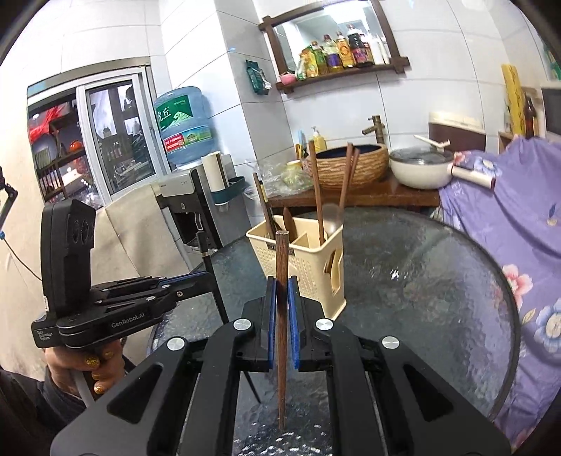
the surface at 163,228 z distance from camera:
109.2cm
foreground pick, the table at pixel 420,280 vs the basket at pixel 304,267:
the basket
estimated 3D distance, the basket at pixel 304,267 to the brown chopstick at pixel 281,315:
16.5cm
viewer distance to the brown chopstick at pixel 281,315:
12.2cm
depth at the surface at 197,117:
89.4cm
the surface at 409,249 vs the surface at 218,220 farther:
the surface at 218,220
distance from camera to the surface at 312,128:
113.8cm
